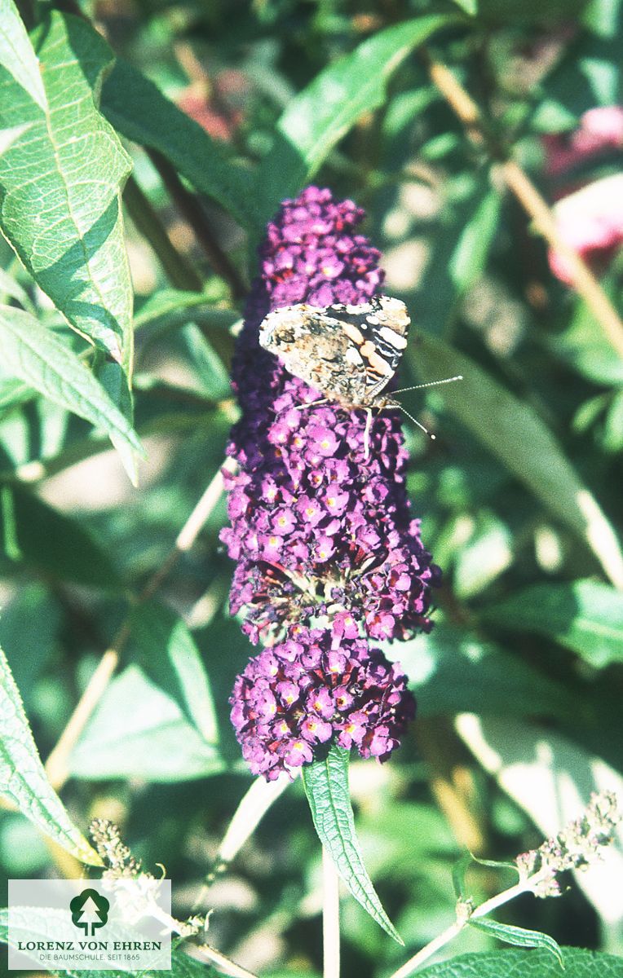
What's the overall length of the flower cluster at (319, 519)? Answer: 0.131m
Is the flower cluster at (319, 519)'s width under 0.022m? Answer: Nope
